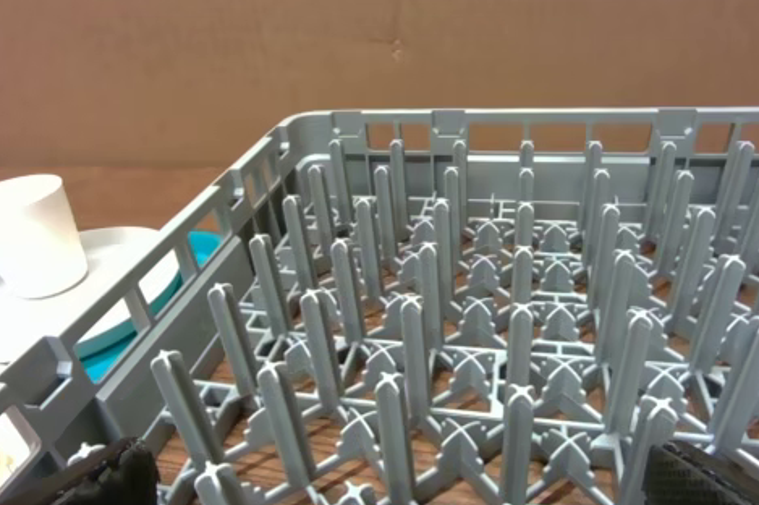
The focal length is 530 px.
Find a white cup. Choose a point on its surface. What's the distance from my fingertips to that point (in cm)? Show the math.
Where the fingertips would meet: at (399, 467), depth ≈ 9.5 cm
White cup: at (13, 214), depth ≈ 38.9 cm
Ahead = object depth − fingertip depth = 38.9 − 9.5 = 29.4 cm
Right of the fingertips ≈ -28.8 cm
Down from the fingertips ≈ -7.9 cm
Straight-line distance = √(ahead² + right² + down²) = √(29.4² + (-28.8)² + (-7.9)²) = 41.9 cm
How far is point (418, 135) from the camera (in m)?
0.497
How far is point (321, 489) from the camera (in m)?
0.273
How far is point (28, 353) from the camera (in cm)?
23.3
